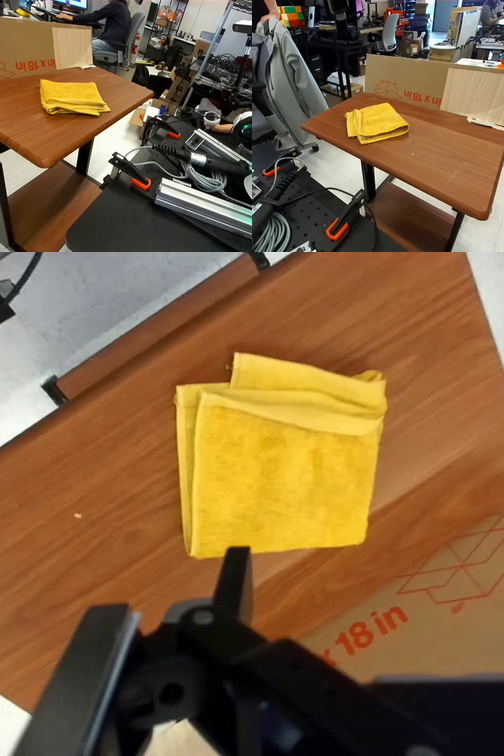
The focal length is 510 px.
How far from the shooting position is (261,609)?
55.7 centimetres

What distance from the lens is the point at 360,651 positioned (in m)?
0.53

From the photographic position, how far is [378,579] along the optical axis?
565mm

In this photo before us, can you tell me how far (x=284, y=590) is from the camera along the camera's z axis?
54.9 cm

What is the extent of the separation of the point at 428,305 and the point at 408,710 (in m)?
0.42

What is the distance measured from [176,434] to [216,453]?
39mm

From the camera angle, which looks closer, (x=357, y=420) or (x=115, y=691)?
(x=115, y=691)

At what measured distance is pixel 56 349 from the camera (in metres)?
1.18

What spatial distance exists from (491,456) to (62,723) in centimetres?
51.7

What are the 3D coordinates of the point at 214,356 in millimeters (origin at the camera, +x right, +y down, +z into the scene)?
(-30, -121, 429)

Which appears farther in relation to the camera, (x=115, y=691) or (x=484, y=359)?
(x=484, y=359)

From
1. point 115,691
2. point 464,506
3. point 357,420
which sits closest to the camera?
point 115,691

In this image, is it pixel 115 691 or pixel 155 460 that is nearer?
pixel 115 691

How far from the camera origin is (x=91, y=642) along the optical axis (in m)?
0.11

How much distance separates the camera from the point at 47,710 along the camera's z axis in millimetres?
89

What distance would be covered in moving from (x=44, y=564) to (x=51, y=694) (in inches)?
16.73

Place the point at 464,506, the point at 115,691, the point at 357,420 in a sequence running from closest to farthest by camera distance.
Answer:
the point at 115,691 → the point at 357,420 → the point at 464,506

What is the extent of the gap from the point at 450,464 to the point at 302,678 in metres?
0.47

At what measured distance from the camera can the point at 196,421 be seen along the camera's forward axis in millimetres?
447

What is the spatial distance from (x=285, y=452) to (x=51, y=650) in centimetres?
30.7

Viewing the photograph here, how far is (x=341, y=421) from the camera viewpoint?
443 mm

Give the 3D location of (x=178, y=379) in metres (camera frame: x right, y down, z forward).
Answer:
(-0.060, -0.103, 0.433)

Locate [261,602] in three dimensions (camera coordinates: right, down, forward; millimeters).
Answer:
(10, 106, 553)
